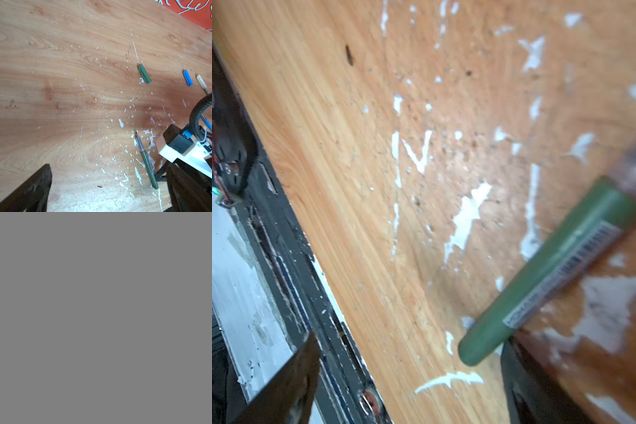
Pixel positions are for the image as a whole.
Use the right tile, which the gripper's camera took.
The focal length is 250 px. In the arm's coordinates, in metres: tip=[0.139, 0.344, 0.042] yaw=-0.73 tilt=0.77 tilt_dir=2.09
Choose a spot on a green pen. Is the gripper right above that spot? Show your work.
Green pen: at (546, 261)
Going straight down, the gripper lands at: (447, 315)
Error right in the picture ≈ 0.038 m
Error up in the picture ≈ 0.040 m
Picture right, in the arm's axes = (cos(yaw), sin(yaw)) = (cos(-0.73), sin(-0.73)) = (0.745, -0.667)
Picture up, in the arm's axes = (-sin(yaw), cos(yaw)) = (0.667, 0.745)
Move = error right * picture right + error up * picture up = 0.038 * (0.745, -0.667) + 0.040 * (0.667, 0.745) = (0.055, 0.004) m
Goal = tip + move = (0.139, 0.344) + (0.055, 0.004) = (0.194, 0.348) m
Length of the move = sqrt(0.055^2 + 0.004^2) = 0.055 m
Lined up (within 0.02 m)? 0.055 >= 0.02, so no
